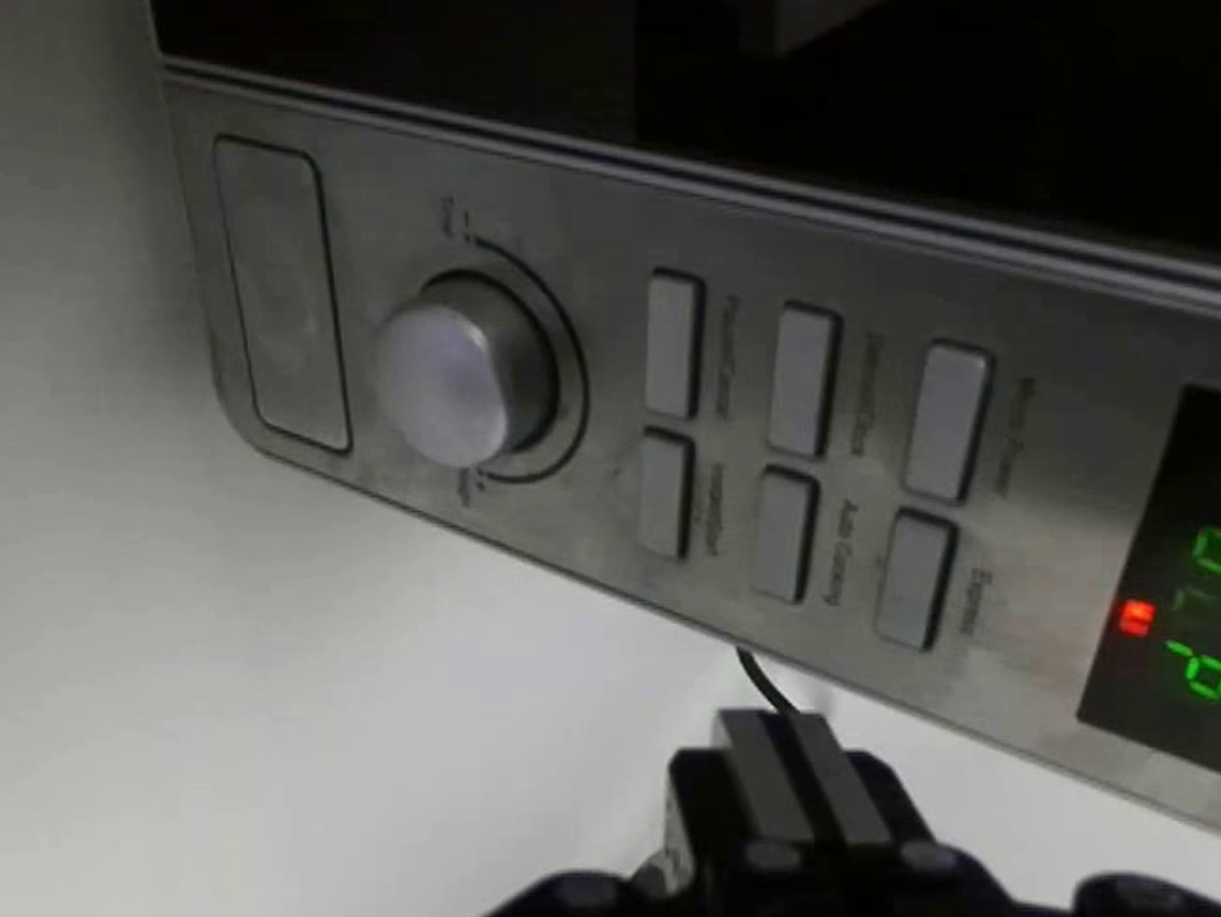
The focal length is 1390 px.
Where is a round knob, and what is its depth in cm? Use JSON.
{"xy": [462, 350], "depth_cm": 22.3}
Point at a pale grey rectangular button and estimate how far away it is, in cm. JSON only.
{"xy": [269, 190], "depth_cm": 24.5}
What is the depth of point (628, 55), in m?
0.191
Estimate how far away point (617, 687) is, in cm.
56.6
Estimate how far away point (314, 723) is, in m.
0.390
